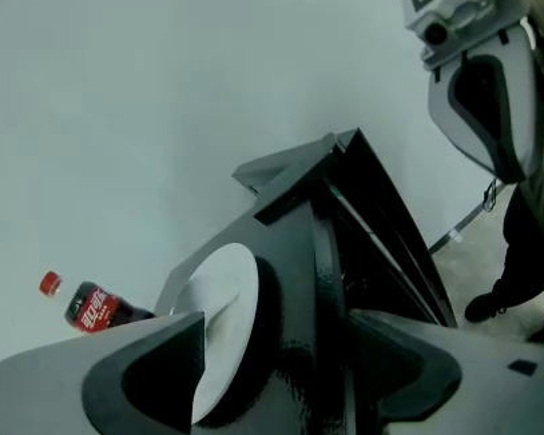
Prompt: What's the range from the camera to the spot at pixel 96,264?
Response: About 20.7 in.

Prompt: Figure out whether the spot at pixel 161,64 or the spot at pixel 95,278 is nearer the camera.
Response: The spot at pixel 161,64.

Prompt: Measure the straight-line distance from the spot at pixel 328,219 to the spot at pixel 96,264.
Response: About 28.7 in.

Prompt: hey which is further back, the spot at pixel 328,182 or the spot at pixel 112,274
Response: The spot at pixel 112,274.

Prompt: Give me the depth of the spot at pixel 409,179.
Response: About 25.2 in.

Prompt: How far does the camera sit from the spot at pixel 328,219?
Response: About 5.5 in.

